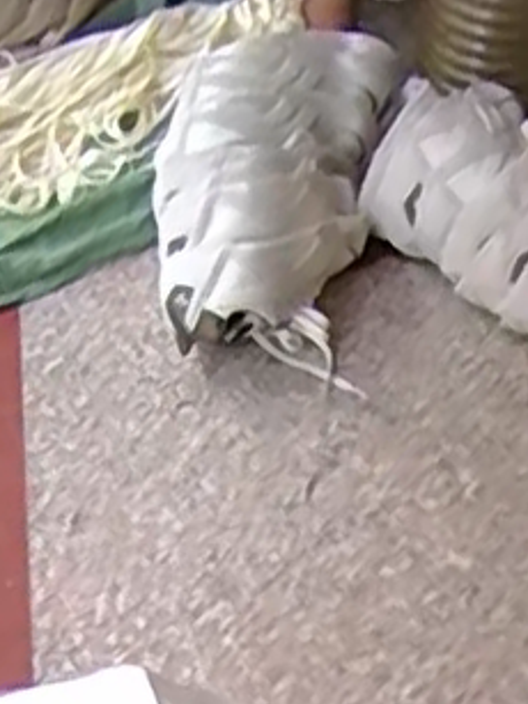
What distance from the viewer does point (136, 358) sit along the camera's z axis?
4.046ft

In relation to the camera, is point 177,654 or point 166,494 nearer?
point 177,654

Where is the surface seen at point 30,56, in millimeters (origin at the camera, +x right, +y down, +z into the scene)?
(-257, -321, 1459)

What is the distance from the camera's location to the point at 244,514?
43.22 inches

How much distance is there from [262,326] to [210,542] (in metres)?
0.222

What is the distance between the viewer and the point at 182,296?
1166 mm

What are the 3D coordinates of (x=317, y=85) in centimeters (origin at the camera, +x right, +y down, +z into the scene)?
(5.3, -26.3, 134.0)

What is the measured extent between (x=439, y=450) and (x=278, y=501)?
153 millimetres

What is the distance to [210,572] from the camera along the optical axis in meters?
1.055

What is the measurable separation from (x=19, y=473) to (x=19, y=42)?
55.9cm

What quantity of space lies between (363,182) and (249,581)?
42.4 centimetres

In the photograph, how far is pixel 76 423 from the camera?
46.54 inches

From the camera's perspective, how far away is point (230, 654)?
1.000 meters

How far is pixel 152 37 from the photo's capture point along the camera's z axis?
4.773 ft

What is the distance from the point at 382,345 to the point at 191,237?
0.693 feet

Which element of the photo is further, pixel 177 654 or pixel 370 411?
pixel 370 411

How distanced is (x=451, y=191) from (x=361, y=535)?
0.339 m

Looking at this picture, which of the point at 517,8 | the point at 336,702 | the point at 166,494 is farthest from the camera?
the point at 517,8

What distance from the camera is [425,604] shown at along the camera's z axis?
1025 mm

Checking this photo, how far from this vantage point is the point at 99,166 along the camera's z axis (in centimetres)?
140.6

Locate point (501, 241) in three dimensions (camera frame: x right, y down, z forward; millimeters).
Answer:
(208, -94, 1172)

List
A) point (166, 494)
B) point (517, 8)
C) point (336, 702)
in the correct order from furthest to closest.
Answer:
point (517, 8)
point (166, 494)
point (336, 702)
